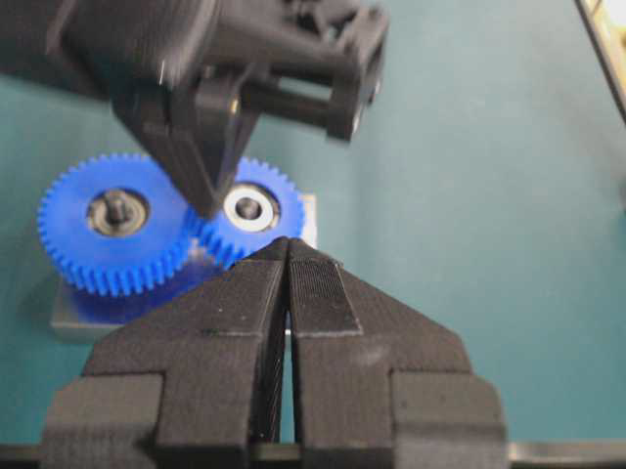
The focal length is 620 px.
Q: Quick one: the spot at (540, 114) or the spot at (609, 304), which is farther out from the camera?
A: spot at (540, 114)
Q: What depth does the camera see the spot at (379, 187) at, in centimeters? Leave out the unit.
A: 44.5
Q: What's the range from the camera to the spot at (508, 362), in centimeters? Leave out the unit.
A: 37.6
Q: is the camera less than 24 centimetres away from the spot at (100, 173)
A: no
